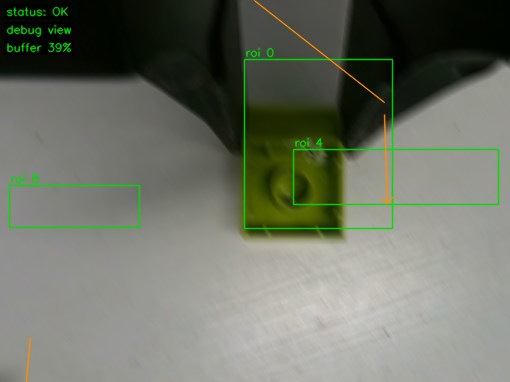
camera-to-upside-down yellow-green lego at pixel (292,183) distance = 14 centimeters.
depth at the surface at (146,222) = 15 centimeters.
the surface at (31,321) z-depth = 15 centimeters.
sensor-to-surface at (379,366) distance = 14 centimeters.
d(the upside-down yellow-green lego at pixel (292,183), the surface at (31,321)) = 10 centimeters.
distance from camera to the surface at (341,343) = 14 centimeters.
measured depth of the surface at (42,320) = 15 centimeters.
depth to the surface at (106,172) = 15 centimeters.
